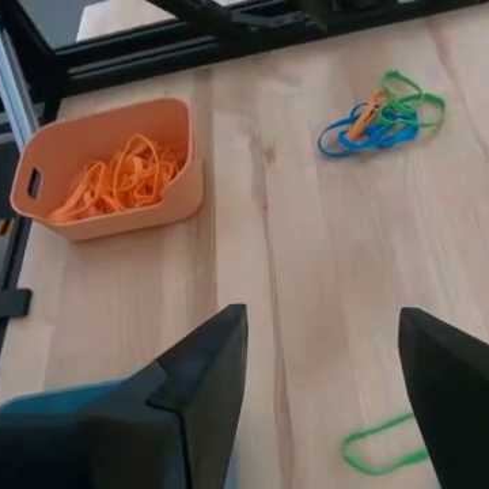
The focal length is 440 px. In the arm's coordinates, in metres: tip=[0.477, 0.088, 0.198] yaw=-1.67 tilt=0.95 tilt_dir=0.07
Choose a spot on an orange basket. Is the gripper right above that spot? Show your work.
Orange basket: at (83, 140)
Where the gripper would land: (375, 445)
Gap right in the picture ≈ -0.236 m
Gap up in the picture ≈ 0.259 m
Picture right, in the arm's axes = (cos(yaw), sin(yaw)) = (cos(-1.67), sin(-1.67)) = (-0.099, -0.995)
Picture up, in the arm's axes = (-sin(yaw), cos(yaw)) = (0.995, -0.099)
Move = gap right × picture right + gap up × picture up = -0.236 × (-0.099, -0.995) + 0.259 × (0.995, -0.099) = (0.281, 0.209) m
New position = tip + move = (0.477, 0.088) + (0.281, 0.209) = (0.758, 0.297) m
Length of the move = √(0.281² + 0.209²) = 0.350 m
Lined up (within 0.02 m)? 0.350 ≥ 0.02, so no
